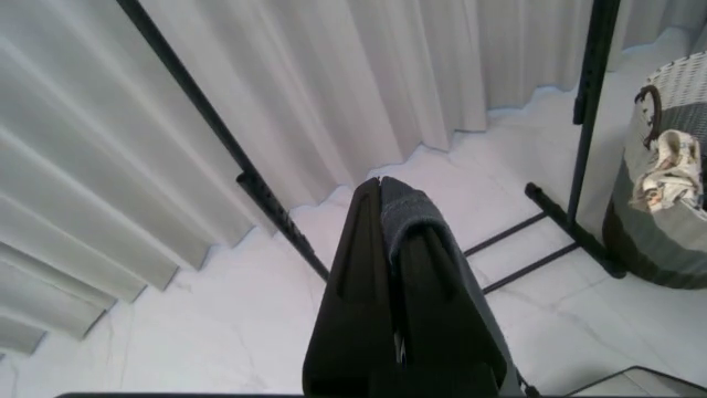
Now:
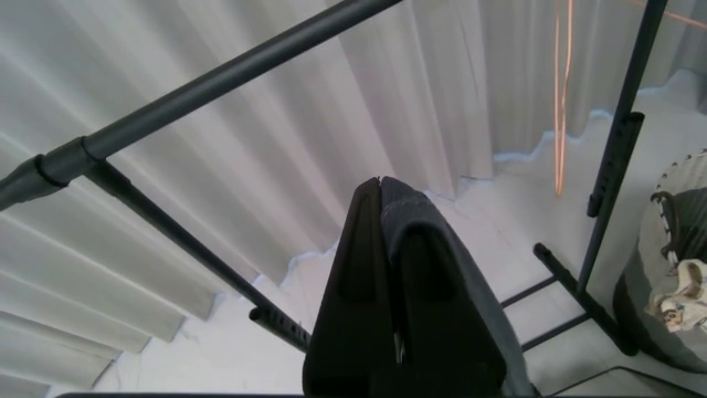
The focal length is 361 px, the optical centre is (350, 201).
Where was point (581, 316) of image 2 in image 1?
[570, 246]
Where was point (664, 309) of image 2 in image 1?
[645, 188]
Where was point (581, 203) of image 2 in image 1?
[569, 147]
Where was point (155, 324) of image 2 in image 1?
[149, 271]
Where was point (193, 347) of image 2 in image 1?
[187, 295]
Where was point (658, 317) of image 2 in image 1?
[642, 204]
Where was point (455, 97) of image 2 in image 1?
[447, 38]
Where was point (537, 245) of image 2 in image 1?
[528, 185]
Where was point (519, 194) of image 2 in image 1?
[512, 143]
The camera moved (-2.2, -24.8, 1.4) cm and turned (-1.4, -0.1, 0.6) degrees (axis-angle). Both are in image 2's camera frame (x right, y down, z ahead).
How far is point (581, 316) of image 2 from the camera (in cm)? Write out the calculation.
Same point in image 1: (570, 246)
Lens distortion: small
Without the rotation = (570, 246) rotated by (1.4, 0.1, -0.6) degrees = (571, 235)
Disparity in y = 235 - 316 = -81 px
Pixels from centre = 235 - 201 = 34 px
Depth = (focal length × move down - pixels from centre × move ahead) / disparity = (361 × (-24.8) - 34 × 1.4) / (-81) = (-8952.8 - 47.6) / (-81) = -9000.4 / (-81) = 111.1 cm
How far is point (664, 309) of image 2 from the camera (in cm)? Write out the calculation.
Same point in image 1: (645, 188)
Lens distortion: small
Without the rotation = (645, 188) rotated by (1.4, 0.1, -0.6) degrees = (646, 176)
Disparity in y = 176 - 309 = -133 px
Pixels from centre = 176 - 201 = -25 px
Depth = (focal length × move down - pixels from centre × move ahead) / disparity = (361 × (-24.8) - (-25) × 1.4) / (-133) = (-8952.8 - (-35)) / (-133) = -8917.8 / (-133) = 67.1 cm
